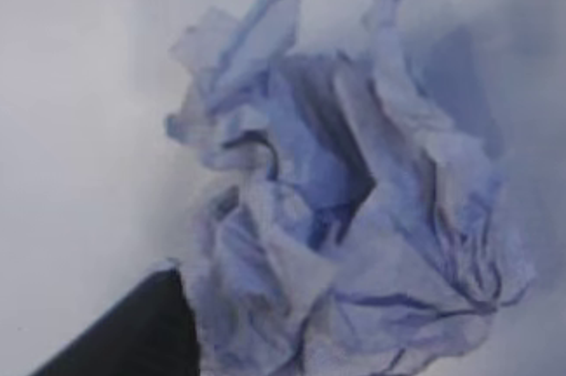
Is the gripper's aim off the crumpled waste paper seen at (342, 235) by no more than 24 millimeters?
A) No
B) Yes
B)
